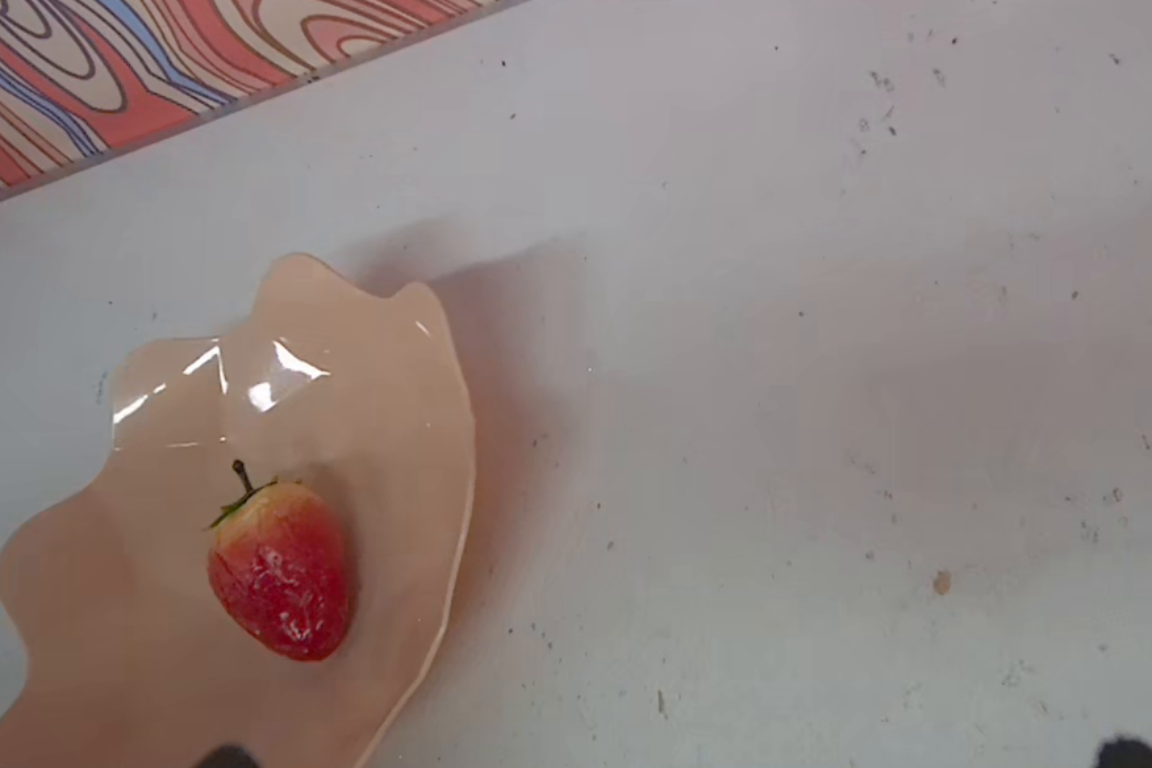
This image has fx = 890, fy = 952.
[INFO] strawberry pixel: (280,575)
